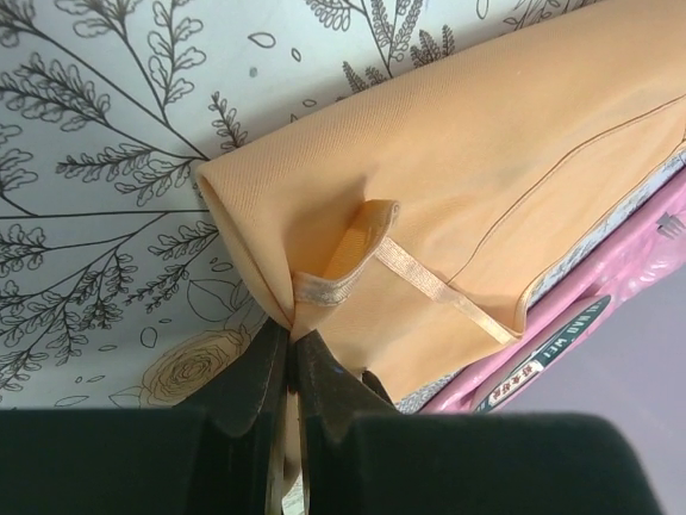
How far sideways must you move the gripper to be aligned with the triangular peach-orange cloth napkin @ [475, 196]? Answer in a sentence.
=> The arm's lateral step to align the jaws with the triangular peach-orange cloth napkin is 69 millimetres to the right.
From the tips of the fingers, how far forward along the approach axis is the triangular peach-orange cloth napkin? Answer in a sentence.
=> The along-axis distance from the fingertips to the triangular peach-orange cloth napkin works out to 52 millimetres.
